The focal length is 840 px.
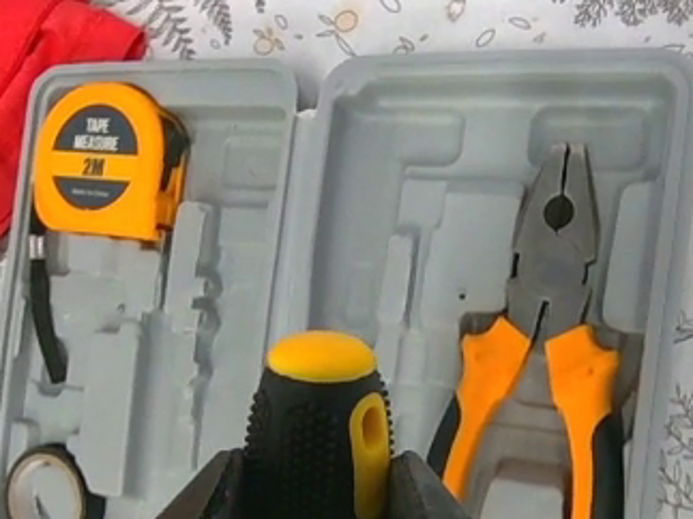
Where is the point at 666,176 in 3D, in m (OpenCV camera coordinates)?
(0.090, -0.023, 0.245)

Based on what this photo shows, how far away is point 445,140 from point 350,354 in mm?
163

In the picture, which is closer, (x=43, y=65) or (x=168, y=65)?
(x=168, y=65)

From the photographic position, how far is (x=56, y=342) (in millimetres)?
337

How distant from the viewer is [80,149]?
0.32m

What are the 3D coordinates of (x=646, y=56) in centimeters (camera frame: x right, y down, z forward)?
(8.7, -5.8, 25.4)

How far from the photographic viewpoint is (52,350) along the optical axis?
1.093 ft

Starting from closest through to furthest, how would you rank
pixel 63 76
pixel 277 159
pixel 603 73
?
1. pixel 603 73
2. pixel 277 159
3. pixel 63 76

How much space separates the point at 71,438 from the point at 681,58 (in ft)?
0.81

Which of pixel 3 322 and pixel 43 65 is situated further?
pixel 43 65

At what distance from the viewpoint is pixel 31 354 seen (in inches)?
13.31

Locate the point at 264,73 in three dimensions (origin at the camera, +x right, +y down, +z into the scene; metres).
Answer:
(-0.029, -0.064, 0.304)

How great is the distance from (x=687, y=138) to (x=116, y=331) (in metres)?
0.21

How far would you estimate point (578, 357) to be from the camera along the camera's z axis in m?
0.24

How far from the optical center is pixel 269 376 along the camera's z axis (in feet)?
0.45

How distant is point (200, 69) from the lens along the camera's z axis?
31.2cm

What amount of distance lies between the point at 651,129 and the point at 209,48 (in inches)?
6.75

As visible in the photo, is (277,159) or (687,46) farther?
(277,159)

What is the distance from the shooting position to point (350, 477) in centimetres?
13.4

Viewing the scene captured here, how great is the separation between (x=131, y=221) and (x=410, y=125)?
0.350ft

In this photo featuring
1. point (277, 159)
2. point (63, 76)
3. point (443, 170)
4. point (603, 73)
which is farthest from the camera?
point (63, 76)

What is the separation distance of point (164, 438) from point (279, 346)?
0.19m

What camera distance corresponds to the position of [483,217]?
0.27 meters
